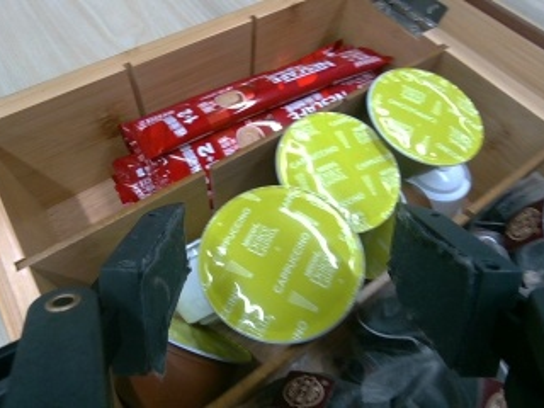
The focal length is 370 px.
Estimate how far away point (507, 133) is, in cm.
17.6
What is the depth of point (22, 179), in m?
0.177
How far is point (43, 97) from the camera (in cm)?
15.6
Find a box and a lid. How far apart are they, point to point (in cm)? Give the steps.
Box: pixel (33, 147), depth: about 16.8 cm
Lid: pixel (279, 250), depth: about 11.8 cm
Gap in the image plane: about 11.7 cm
Depth gap = 16.8 - 11.8 = 5.0 cm
Distance = sqrt(gap in the image plane^2 + depth gap^2) = sqrt(11.7^2 + 5.0^2) = 12.7 cm
